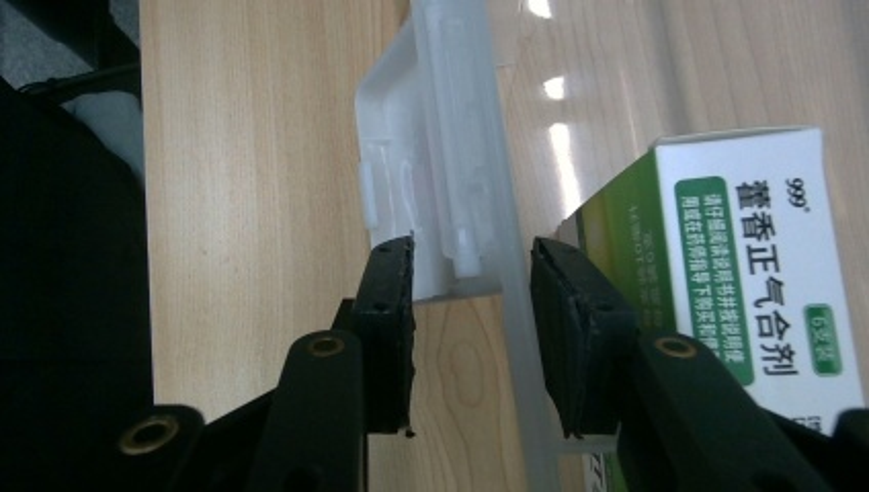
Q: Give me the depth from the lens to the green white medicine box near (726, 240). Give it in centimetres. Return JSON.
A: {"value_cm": 8}
